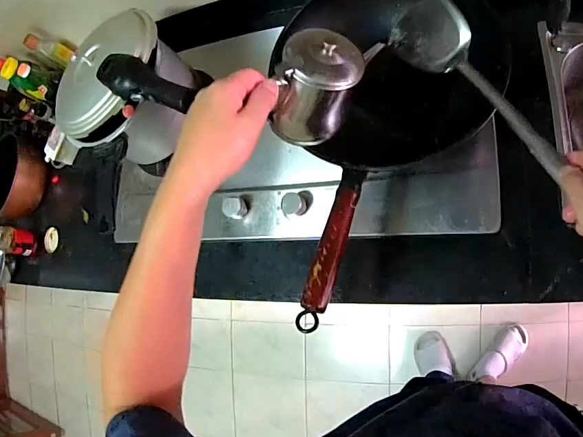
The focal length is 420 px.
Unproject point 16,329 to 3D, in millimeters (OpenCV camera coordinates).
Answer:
(-1705, 621, 2106)

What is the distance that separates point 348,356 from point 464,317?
407 millimetres

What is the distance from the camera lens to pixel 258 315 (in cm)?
151.7

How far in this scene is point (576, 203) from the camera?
1.015ft

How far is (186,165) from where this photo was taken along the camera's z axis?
35.0cm

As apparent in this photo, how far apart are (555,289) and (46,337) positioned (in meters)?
2.326

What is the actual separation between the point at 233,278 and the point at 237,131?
1.400 ft

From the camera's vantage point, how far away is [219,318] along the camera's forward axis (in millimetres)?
1578

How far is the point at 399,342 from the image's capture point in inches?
50.87

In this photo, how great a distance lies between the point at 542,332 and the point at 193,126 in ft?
3.972

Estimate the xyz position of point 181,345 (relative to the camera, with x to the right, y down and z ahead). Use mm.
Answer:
(-99, 109, 351)

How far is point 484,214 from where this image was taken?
0.586m

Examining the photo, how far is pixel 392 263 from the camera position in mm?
628

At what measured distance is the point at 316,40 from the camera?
1.271 ft

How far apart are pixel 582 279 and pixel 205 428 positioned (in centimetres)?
144.1

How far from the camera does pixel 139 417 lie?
31.3cm

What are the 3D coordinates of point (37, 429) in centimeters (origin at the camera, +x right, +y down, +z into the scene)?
(-149.8, 112.5, 185.2)
